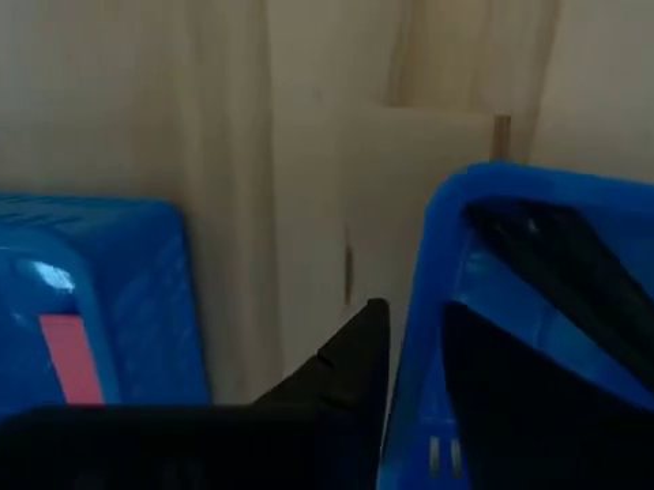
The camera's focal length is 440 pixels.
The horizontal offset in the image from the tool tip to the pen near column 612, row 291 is 52 millimeters right.
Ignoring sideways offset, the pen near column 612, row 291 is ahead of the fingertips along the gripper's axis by 11 millimeters.
